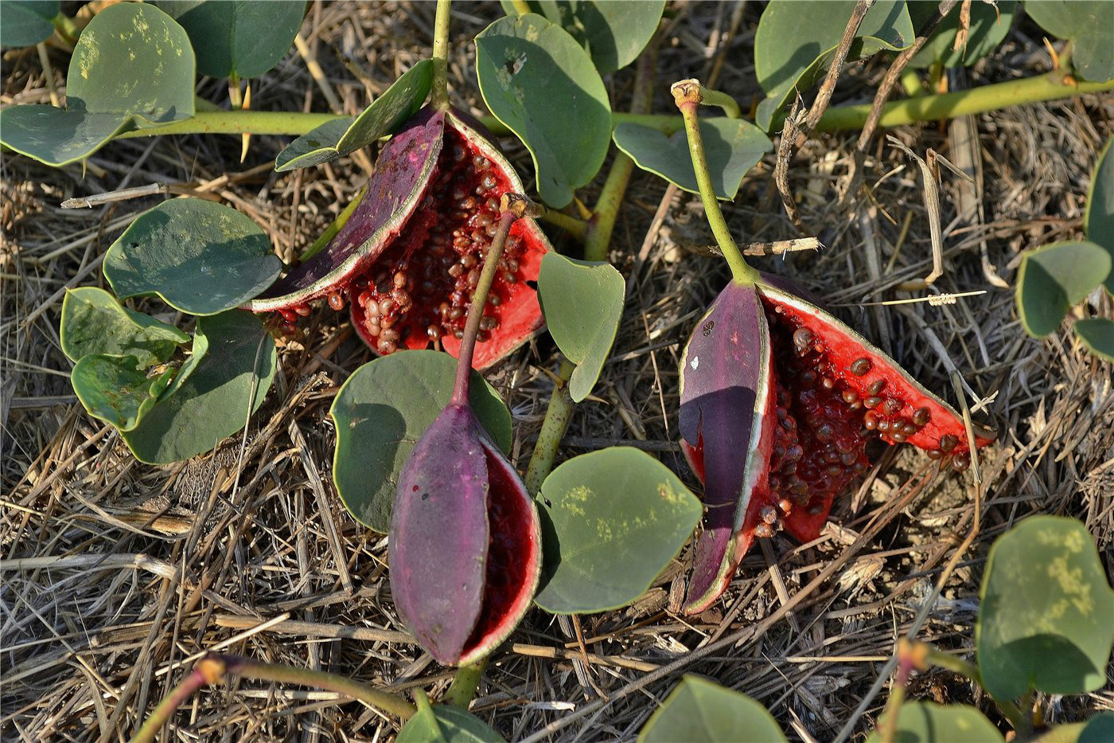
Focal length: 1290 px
The spot at (340, 2) sits 26.5cm from the camera.
Measured from the camera, the spot at (895, 578) is 21.7cm away.
The camera is separated from the fruit stalk at (484, 291) by 19.7cm.
Going straight from the fruit stalk at (484, 291) to the spot at (340, 2) covers 9.8cm.
When the purple fruit skin at (722, 416) and the spot at (661, 222) are compared by camera distance, the farther is the spot at (661, 222).
The spot at (185, 520) lies at roughly 21.9cm from the camera.
